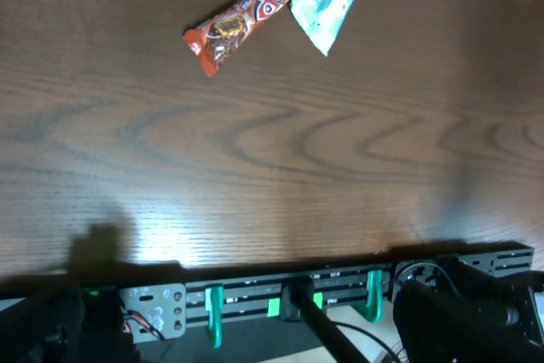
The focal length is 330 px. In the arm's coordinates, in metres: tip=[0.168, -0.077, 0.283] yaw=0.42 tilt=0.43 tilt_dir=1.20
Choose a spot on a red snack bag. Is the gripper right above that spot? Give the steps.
Red snack bag: at (217, 38)
Spot straight below the gripper: (157, 171)
Offset right in the picture ≈ 0.063 m
Offset up in the picture ≈ 0.144 m
Picture right, in the arm's axes = (cos(yaw), sin(yaw)) = (cos(0.42), sin(0.42)) = (0.913, 0.408)
Picture up, in the arm's axes = (-sin(yaw), cos(yaw)) = (-0.408, 0.913)
Move = offset right × picture right + offset up × picture up = 0.063 × (0.913, 0.408) + 0.144 × (-0.408, 0.913) = (-0.001, 0.157) m
New position = tip + move = (0.168, -0.077) + (-0.001, 0.157) = (0.167, 0.080) m
Distance to move = √((-0.001)² + 0.157²) = 0.157 m
Lined up (within 0.02 m)? 0.157 ≥ 0.02, so no
